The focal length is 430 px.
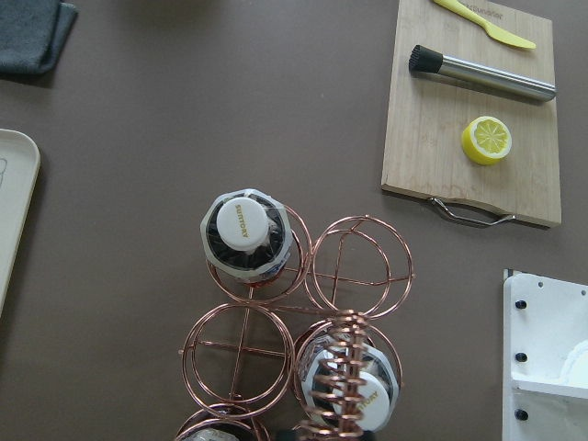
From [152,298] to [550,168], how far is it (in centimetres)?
53.0

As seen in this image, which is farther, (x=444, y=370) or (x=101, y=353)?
(x=444, y=370)

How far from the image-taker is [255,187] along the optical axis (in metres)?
0.499

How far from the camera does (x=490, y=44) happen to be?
62.1cm

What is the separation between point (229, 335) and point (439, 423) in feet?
0.808

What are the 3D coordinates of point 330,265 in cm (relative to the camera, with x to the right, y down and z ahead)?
(4.1, 4.8, 48.9)

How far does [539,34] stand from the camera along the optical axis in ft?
2.114

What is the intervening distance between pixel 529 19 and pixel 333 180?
0.425 metres

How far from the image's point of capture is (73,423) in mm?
401

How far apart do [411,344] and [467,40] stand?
1.434 feet

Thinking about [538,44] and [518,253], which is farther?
[538,44]

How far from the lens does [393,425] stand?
0.453m

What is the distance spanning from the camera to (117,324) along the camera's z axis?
0.432 metres

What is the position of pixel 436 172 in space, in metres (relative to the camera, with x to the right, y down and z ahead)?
(0.179, -0.064, 0.537)

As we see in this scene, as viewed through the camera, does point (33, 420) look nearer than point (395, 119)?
Yes

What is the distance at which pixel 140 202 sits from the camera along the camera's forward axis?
47.0 centimetres

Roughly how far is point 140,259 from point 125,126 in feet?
0.517

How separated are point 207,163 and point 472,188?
33.0cm

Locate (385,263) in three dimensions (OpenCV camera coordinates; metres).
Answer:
(0.107, 0.047, 0.502)

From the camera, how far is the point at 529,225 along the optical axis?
55.4cm

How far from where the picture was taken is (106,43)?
1.692 feet

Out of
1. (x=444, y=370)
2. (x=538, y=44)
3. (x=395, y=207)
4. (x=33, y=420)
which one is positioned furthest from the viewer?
(x=538, y=44)

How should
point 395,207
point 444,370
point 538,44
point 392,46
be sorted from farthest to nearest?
point 538,44
point 392,46
point 395,207
point 444,370
